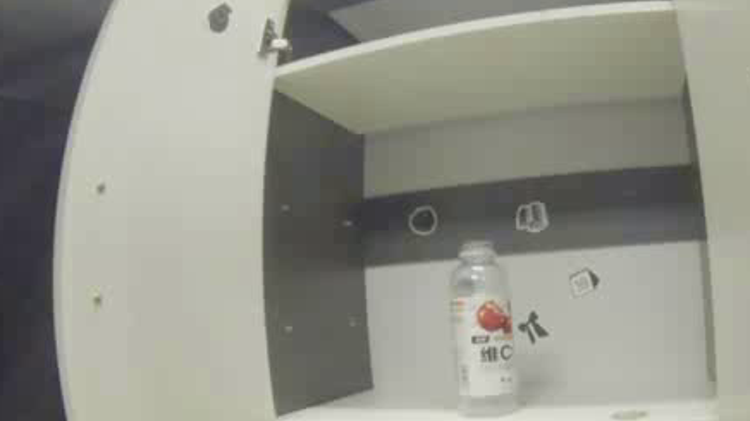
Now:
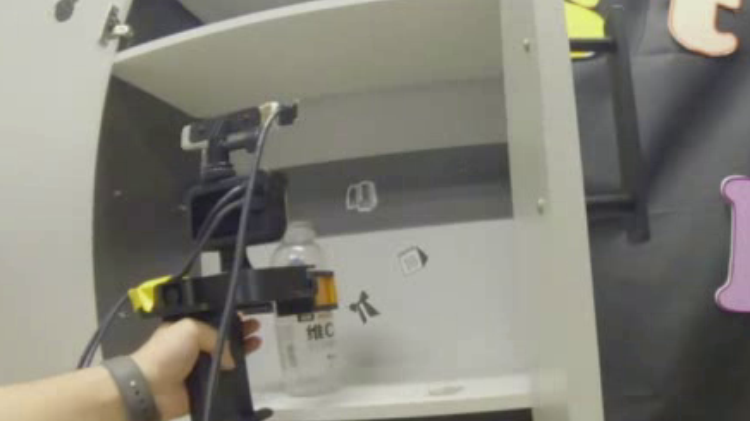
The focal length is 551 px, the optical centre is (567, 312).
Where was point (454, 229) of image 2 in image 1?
[626, 251]
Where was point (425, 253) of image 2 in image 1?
[596, 275]
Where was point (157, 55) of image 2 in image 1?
[322, 70]
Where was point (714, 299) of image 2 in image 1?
out of view
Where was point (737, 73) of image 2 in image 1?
out of view
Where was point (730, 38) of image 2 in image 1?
out of view
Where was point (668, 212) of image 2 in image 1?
out of view
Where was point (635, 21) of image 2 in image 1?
out of view
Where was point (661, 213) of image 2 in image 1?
out of view
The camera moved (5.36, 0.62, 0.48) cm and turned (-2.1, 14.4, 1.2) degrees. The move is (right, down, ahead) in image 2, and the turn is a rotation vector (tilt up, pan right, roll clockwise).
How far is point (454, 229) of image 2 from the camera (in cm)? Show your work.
Same point in image 1: (626, 251)
Lens distortion: too large to triangulate
Depth ~ 77.0 cm
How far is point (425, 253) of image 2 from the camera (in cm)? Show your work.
Same point in image 1: (596, 275)
Lens distortion: too large to triangulate
Depth ~ 76.8 cm
